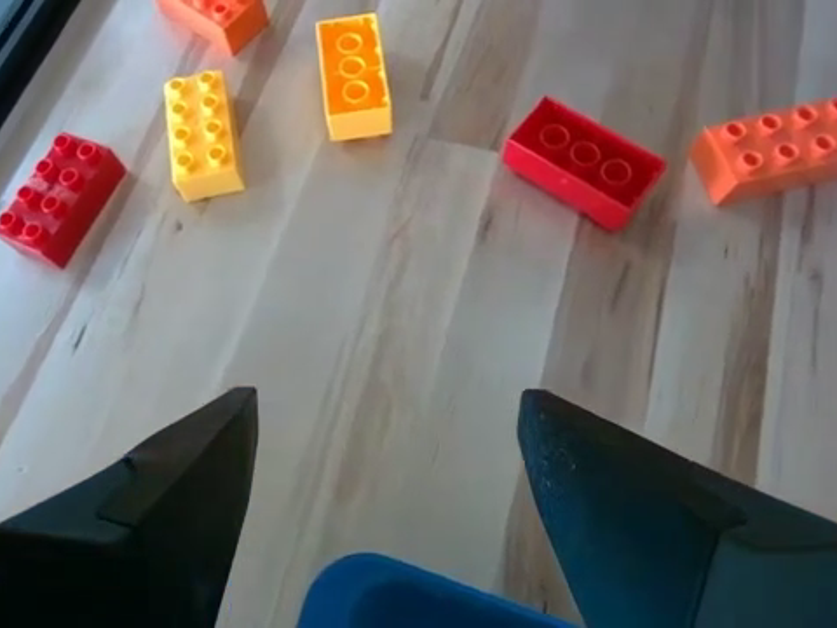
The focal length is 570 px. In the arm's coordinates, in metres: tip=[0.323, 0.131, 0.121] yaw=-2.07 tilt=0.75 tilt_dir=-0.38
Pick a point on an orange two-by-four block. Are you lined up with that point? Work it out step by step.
Orange two-by-four block: pixel (775, 150)
Where the gripper would land if it went straight down: (410, 488)
Gap right in the image ≈ 0.166 m
Gap up in the image ≈ 0.136 m
Image right, in the arm's axes = (cos(yaw), sin(yaw)) = (cos(-2.07), sin(-2.07)) = (-0.479, -0.878)
Image up, in the arm's axes = (-sin(yaw), cos(yaw)) = (0.878, -0.479)
Move = gap right · image right + gap up · image up = 0.166 · (-0.479, -0.878) + 0.136 · (0.878, -0.479) = (0.040, -0.211) m
Goal = tip + move = (0.323, 0.131) + (0.040, -0.211) = (0.363, -0.080) m
Distance to move = √(0.040² + (-0.211)²) = 0.215 m
Lined up (within 0.02 m)? 0.215 ≥ 0.02, so no
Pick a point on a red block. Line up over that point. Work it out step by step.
Red block: pixel (578, 159)
Where the gripper would land if it went straight down: (410, 488)
Gap right in the image ≈ 0.084 m
Gap up in the image ≈ 0.141 m
Image right, in the arm's axes = (cos(yaw), sin(yaw)) = (cos(-2.07), sin(-2.07)) = (-0.479, -0.878)
Image up, in the arm's axes = (-sin(yaw), cos(yaw)) = (0.878, -0.479)
Move = gap right · image right + gap up · image up = 0.084 · (-0.479, -0.878) + 0.141 · (0.878, -0.479) = (0.084, -0.141) m
Goal = tip + move = (0.323, 0.131) + (0.084, -0.141) = (0.407, -0.010) m
Distance to move = √(0.084² + (-0.141)²) = 0.164 m
Already lined up (within 0.02 m)? 0.164 ≥ 0.02, so no
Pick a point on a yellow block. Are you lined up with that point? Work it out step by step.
Yellow block: pixel (206, 173)
Where the gripper would land if it went straight down: (410, 488)
Gap right in the image ≈ -0.091 m
Gap up in the image ≈ 0.145 m
Image right, in the arm's axes = (cos(yaw), sin(yaw)) = (cos(-2.07), sin(-2.07)) = (-0.479, -0.878)
Image up, in the arm's axes = (-sin(yaw), cos(yaw)) = (0.878, -0.479)
Move = gap right · image right + gap up · image up = -0.091 · (-0.479, -0.878) + 0.145 · (0.878, -0.479) = (0.171, 0.010) m
Goal = tip + move = (0.323, 0.131) + (0.171, 0.010) = (0.494, 0.141) m
Distance to move = √(0.171² + 0.010²) = 0.171 m
Lined up (within 0.02 m)? 0.171 ≥ 0.02, so no
